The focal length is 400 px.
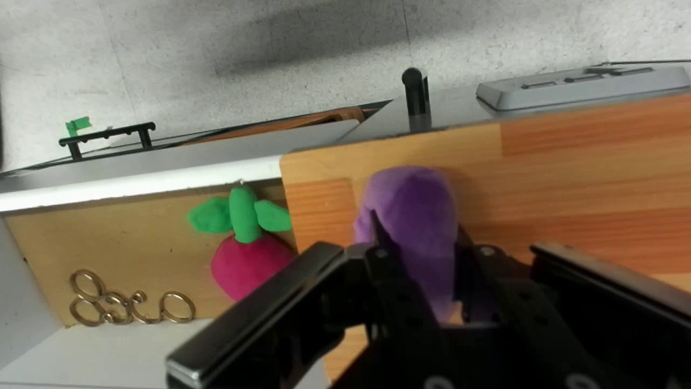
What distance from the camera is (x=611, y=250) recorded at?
0.181m

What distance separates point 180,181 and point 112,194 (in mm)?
61

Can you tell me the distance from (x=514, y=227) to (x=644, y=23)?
66.3 centimetres

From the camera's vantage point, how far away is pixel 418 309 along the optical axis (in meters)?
0.094

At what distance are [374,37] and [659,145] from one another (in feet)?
2.043

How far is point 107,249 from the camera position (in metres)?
0.369

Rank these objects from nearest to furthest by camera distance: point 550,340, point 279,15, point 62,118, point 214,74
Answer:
point 550,340
point 279,15
point 214,74
point 62,118

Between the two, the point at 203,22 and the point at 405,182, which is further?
the point at 203,22

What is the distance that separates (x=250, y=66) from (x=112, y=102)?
13.98 inches

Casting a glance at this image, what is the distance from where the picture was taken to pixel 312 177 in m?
0.203

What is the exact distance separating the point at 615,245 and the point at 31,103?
119.4 cm

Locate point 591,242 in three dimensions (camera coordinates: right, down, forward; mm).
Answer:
(113, 22, 182)

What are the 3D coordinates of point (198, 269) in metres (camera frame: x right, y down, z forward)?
(-0.131, 0.066, 0.354)

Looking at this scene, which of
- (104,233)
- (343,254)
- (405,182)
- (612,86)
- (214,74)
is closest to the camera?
(343,254)

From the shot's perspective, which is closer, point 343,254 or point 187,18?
point 343,254

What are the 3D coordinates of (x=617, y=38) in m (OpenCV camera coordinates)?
(0.444, -0.255, 0.645)

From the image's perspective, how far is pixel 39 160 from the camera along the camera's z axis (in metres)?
0.997

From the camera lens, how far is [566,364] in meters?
0.075

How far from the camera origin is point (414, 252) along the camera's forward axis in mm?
133

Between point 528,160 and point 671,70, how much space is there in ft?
0.484

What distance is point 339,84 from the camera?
0.761 metres

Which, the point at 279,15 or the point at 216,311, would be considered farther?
the point at 279,15

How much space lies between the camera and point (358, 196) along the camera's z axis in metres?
0.200
